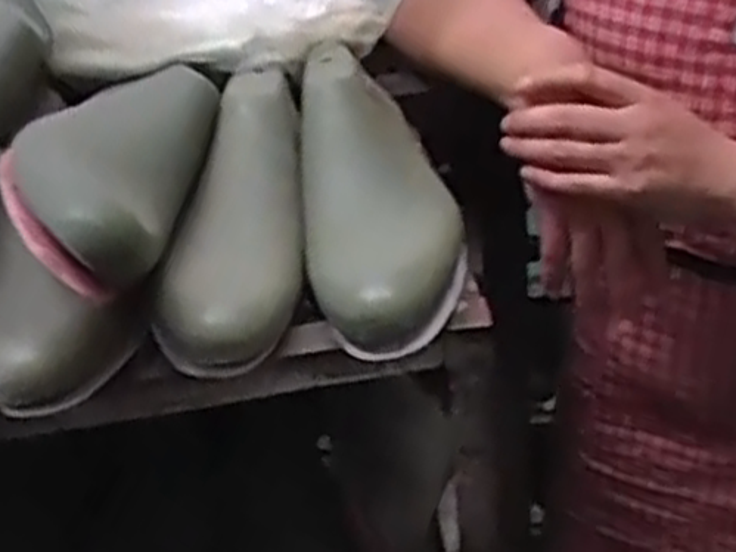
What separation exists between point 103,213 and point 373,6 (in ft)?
1.04

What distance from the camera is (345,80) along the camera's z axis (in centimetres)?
65.8

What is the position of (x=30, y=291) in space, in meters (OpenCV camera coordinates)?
(-0.176, 0.008, 0.551)

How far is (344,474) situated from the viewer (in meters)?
0.73

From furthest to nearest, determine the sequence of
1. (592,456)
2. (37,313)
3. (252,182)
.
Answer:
(592,456) > (252,182) > (37,313)

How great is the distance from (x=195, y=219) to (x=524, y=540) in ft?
1.89

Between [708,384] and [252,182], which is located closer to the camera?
[252,182]

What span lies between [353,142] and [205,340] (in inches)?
6.53

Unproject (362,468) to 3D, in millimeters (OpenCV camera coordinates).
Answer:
(-4, 134, 733)

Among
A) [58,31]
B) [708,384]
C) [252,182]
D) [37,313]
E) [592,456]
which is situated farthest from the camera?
[592,456]

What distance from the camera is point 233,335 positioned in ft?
1.79

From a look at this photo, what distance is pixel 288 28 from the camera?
2.373ft

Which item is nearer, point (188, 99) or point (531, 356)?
point (188, 99)

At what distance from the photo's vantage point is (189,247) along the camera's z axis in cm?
57.9

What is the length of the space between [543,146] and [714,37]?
0.15 meters

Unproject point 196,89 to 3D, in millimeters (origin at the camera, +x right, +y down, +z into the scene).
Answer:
(-105, -114, 646)

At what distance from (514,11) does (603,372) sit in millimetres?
326

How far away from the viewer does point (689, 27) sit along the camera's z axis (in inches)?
28.77

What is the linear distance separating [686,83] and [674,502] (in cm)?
39.0

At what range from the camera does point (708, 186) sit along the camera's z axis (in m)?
0.70

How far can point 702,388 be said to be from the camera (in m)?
0.86

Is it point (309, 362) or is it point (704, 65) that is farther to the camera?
point (704, 65)

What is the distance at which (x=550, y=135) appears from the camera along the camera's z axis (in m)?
0.68
